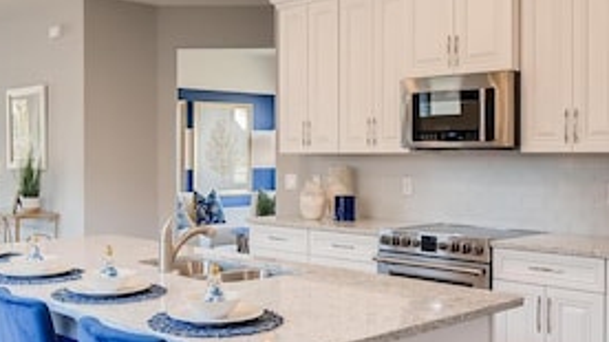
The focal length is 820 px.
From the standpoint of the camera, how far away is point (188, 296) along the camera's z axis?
8.44ft

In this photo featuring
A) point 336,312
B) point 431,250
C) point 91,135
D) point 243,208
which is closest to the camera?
point 336,312

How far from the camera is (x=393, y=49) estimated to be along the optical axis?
194 inches

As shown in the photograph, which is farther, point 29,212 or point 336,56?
point 29,212

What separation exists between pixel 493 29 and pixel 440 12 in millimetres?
352

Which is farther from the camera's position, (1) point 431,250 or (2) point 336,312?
(1) point 431,250

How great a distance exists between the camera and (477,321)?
2463 millimetres

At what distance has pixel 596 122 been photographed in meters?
3.99

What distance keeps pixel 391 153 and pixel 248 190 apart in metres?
7.02

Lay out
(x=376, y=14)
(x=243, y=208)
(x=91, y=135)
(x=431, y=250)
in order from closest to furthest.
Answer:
1. (x=431, y=250)
2. (x=376, y=14)
3. (x=91, y=135)
4. (x=243, y=208)

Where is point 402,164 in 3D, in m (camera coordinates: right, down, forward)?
(0.63, -0.04, 5.29)

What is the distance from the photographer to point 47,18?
284 inches

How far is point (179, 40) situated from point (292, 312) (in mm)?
5196

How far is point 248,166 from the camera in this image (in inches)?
470

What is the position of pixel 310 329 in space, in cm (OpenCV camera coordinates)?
(1, 40, 205)

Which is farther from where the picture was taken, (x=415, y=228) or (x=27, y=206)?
(x=27, y=206)

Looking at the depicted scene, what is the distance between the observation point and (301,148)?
5.52 meters

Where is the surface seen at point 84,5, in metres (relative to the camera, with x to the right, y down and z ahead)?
(-1.78, -1.33, 6.70)

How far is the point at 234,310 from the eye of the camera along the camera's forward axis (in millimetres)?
2118

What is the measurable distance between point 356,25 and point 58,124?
309cm

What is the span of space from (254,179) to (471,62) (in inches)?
306

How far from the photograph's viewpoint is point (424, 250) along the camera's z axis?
4.28 m

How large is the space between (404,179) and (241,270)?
2.24 m
